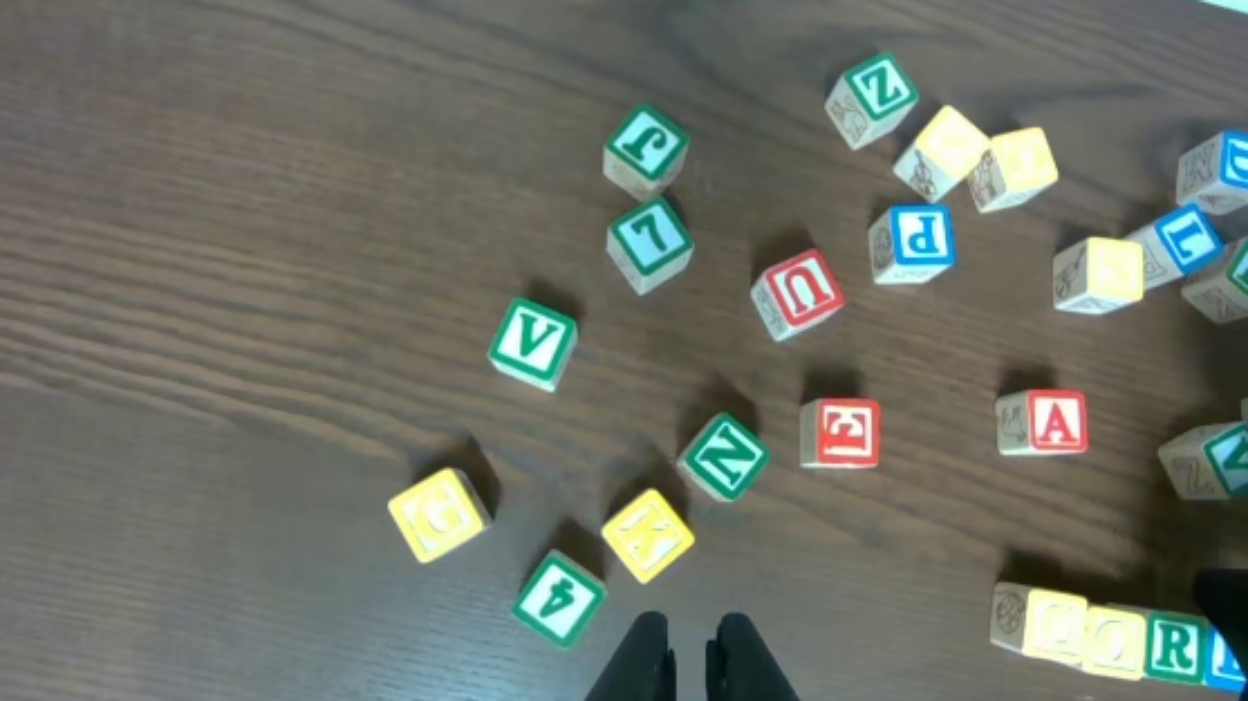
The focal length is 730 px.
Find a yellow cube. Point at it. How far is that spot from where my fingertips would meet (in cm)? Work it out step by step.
Where the fingertips would meet: pixel (679, 654), depth ≈ 9.5 cm
Yellow cube: pixel (648, 538), depth ≈ 31.6 cm
Forward = object depth − fingertip depth = 31.6 − 9.5 = 22.1 cm
Right of the fingertips ≈ -1.5 cm
Down from the fingertips ≈ 2.8 cm
Distance = √(forward² + right² + down²) = √(22.1² + (-1.5)² + 2.8²) = 22.3 cm
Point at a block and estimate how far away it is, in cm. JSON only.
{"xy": [872, 97], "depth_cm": 35.8}
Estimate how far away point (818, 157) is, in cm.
38.4
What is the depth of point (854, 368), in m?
0.37
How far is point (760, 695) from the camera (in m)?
0.07
